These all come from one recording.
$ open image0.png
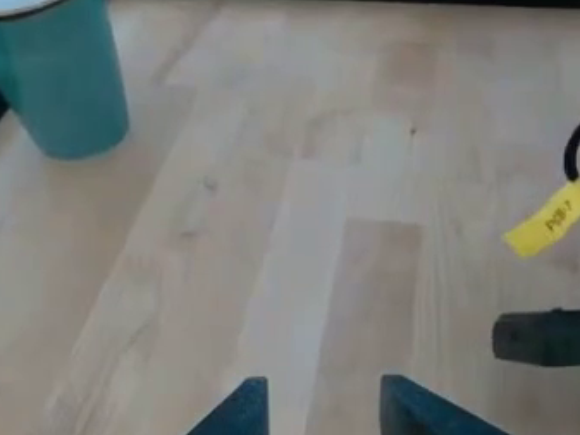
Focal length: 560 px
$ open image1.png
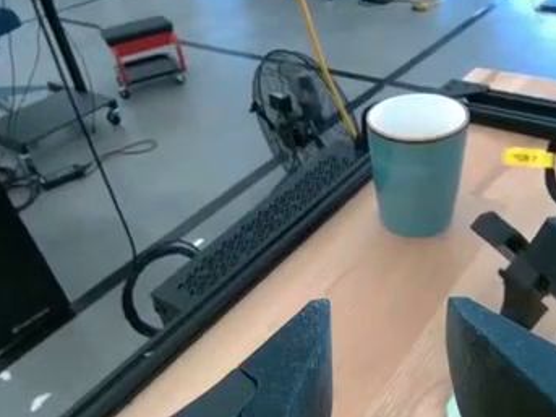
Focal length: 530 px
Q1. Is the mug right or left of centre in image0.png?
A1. left

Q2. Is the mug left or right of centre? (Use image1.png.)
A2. right

